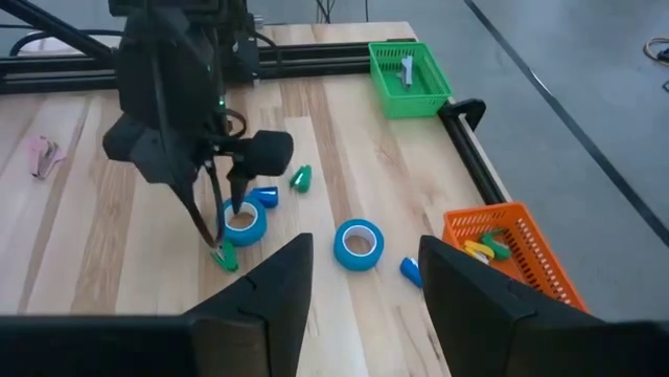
- Is the claim 'the orange bin at <533, 267> is not on the right side of the photo' correct?
- No
- Suppose a robot must pull the orange bin at <533, 267>, not push it, so it ends up further off-centre in the image. Which side of the orange bin at <533, 267> should the gripper hold, left or right?
- Right
